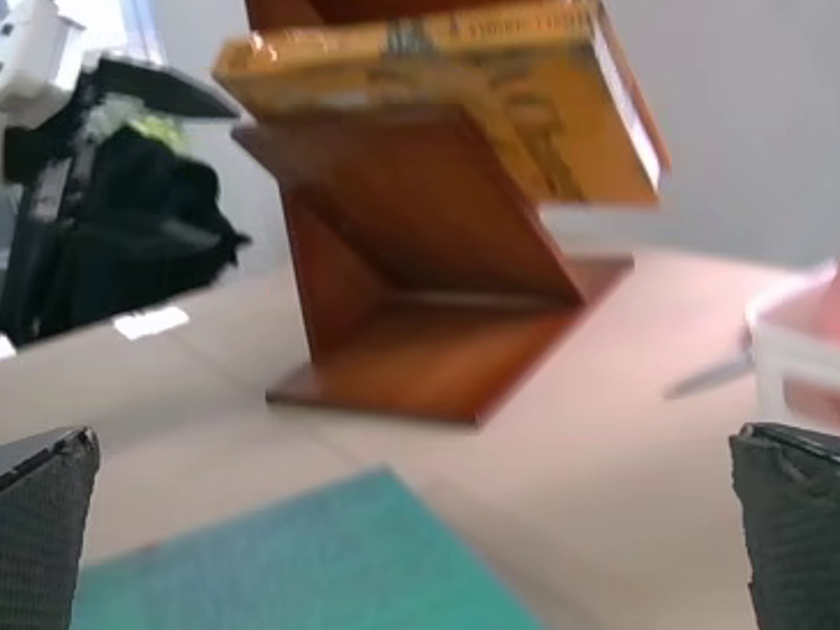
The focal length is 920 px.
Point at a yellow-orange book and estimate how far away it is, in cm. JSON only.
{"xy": [536, 68], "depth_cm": 41.8}
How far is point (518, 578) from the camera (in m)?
0.399
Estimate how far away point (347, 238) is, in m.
0.660
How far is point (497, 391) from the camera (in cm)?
54.7
